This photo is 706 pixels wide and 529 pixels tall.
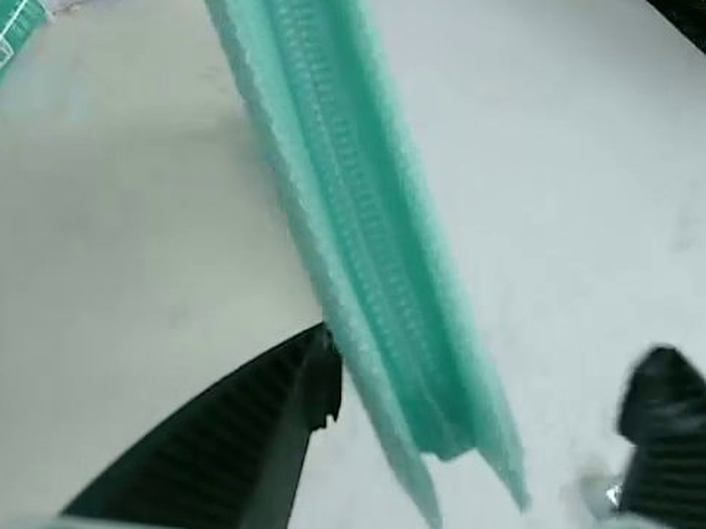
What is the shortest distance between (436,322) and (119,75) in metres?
0.233

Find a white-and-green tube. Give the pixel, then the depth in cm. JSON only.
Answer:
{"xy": [6, 30], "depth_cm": 27.9}

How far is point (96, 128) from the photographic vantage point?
0.285 meters

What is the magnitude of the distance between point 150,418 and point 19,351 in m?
0.053

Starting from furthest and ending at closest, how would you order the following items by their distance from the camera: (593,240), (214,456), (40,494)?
(593,240) > (40,494) > (214,456)

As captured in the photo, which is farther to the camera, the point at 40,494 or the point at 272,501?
the point at 40,494

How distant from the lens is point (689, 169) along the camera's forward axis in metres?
0.378

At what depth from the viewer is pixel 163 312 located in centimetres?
27.0

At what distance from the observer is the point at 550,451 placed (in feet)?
0.991

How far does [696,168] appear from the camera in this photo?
0.380 m

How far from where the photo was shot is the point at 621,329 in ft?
1.093

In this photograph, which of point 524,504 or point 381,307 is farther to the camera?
point 524,504

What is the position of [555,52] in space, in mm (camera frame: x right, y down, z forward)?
(116, -122, 373)

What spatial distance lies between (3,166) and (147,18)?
95mm

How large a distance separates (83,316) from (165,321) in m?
0.030

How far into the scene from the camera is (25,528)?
78 millimetres

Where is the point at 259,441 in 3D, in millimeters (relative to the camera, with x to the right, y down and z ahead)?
(-14, 26, 101)

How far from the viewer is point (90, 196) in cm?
27.6
